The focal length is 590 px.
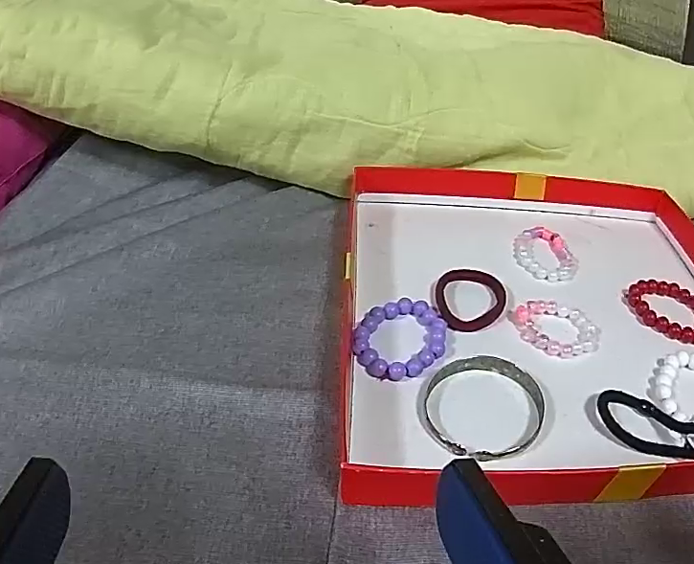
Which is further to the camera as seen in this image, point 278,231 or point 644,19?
point 644,19

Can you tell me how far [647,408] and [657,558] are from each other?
0.274ft

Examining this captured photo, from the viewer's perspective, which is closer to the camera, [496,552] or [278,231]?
[496,552]

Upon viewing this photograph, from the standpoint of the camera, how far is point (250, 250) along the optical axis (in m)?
0.402

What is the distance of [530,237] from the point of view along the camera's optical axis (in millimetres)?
411

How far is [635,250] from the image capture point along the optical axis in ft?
1.340

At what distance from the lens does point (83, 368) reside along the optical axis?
30.4 cm

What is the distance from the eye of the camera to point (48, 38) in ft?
1.293

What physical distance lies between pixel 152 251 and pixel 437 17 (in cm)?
49.7

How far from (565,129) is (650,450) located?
299mm

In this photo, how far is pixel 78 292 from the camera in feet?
1.165

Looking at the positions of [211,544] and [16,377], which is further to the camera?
[16,377]

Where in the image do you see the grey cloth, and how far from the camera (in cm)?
(152, 403), 28.8 cm

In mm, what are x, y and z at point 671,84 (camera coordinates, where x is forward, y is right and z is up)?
(500, 331, 196)

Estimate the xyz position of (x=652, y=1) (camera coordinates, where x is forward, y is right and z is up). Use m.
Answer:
(0.865, 0.566, 0.497)

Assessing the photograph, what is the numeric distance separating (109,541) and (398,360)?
17.5 cm

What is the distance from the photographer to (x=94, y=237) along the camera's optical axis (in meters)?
0.404

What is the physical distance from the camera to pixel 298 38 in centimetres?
50.4
